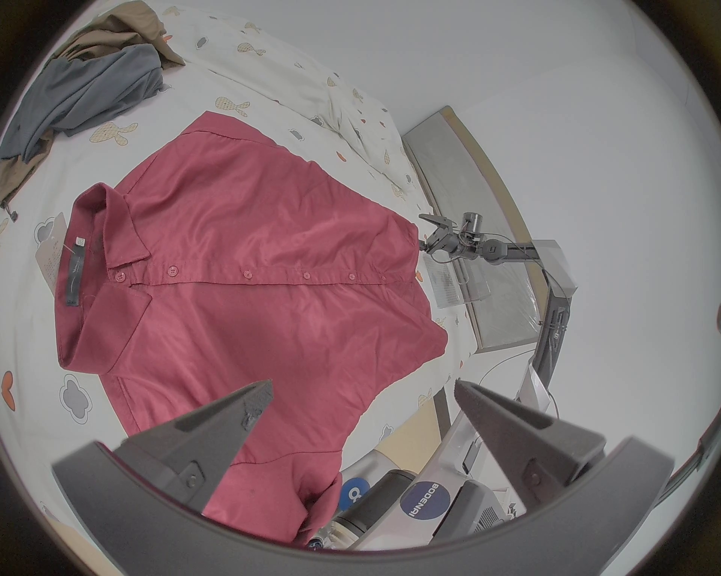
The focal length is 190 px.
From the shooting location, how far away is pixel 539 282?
2.206 feet

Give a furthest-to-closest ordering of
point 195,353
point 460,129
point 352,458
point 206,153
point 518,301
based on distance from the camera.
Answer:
point 460,129
point 518,301
point 352,458
point 206,153
point 195,353

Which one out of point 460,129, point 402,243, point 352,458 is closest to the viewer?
point 352,458

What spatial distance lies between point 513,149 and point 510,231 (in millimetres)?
547

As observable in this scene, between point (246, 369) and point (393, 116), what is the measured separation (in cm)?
146.7

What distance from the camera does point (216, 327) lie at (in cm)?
17.5

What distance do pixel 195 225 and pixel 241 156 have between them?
11.5 cm

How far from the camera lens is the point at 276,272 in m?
0.26

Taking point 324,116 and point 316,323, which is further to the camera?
point 324,116

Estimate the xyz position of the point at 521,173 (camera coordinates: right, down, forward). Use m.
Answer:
(0.878, -0.631, 0.777)

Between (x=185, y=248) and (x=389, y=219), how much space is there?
1.385ft

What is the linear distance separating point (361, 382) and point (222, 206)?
0.33 meters

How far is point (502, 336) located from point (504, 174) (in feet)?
2.88

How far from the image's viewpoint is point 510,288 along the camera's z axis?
75.9 cm

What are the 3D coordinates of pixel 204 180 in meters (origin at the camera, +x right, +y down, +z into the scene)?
(-0.200, -0.139, 0.186)

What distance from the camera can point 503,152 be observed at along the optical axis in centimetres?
81.9

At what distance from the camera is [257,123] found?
308mm

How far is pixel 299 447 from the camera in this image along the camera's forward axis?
176mm

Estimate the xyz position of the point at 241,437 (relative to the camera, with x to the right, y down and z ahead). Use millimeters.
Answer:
(-50, 63, 61)

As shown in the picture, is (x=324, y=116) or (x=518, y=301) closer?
(x=324, y=116)

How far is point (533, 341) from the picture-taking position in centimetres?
68.5

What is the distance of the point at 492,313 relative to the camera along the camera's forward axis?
816 mm

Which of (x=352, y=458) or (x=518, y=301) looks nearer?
(x=352, y=458)
